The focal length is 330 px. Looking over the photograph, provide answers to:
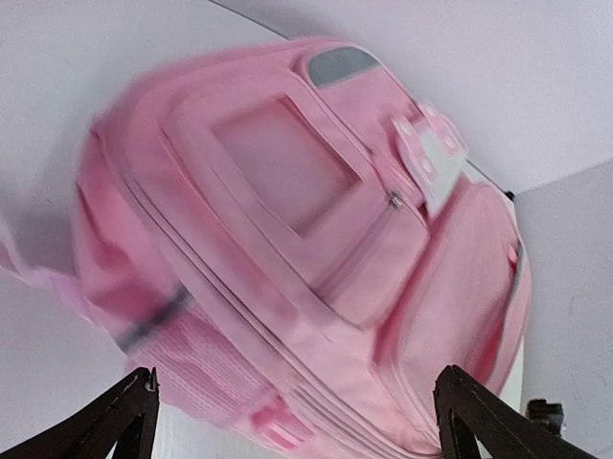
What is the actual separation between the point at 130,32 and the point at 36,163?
0.172m

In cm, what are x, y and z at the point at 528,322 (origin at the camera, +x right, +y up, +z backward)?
(52.4, -22.5, -58.9)

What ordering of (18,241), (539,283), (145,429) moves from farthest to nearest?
(539,283) > (18,241) > (145,429)

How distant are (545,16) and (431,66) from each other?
0.189m

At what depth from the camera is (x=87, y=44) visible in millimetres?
242

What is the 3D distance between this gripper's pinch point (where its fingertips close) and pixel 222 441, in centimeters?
19.1

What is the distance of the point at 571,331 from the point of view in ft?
1.623

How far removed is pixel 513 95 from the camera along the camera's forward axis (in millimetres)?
422

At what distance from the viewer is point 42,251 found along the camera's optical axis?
190mm

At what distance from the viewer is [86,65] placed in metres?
0.239

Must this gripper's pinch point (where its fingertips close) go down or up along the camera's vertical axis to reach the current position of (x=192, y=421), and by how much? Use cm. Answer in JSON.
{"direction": "down", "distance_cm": 10.3}

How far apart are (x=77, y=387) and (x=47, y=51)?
11.77 inches

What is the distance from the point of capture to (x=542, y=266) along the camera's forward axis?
23.72 inches

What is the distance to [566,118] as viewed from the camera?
16.84 inches

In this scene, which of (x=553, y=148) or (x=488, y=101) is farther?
(x=553, y=148)

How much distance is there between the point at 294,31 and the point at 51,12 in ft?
1.020

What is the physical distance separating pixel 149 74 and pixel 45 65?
0.108 m

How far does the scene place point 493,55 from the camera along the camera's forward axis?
36.5 cm

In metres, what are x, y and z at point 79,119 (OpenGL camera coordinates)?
(-0.188, 0.090, -0.227)

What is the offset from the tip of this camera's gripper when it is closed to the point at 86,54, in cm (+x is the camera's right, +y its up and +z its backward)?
(-20.4, 21.8, -14.7)

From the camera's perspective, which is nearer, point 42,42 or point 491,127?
point 42,42

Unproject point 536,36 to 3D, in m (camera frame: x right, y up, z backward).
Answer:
(0.327, 0.255, -0.309)

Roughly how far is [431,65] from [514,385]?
62.1 centimetres

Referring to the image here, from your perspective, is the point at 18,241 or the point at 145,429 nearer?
the point at 145,429

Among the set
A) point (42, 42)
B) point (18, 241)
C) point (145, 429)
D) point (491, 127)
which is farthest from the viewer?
point (491, 127)

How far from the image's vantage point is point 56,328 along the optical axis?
183mm

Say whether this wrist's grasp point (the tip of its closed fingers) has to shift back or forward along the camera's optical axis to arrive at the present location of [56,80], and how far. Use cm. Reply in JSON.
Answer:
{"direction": "forward", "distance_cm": 12.7}
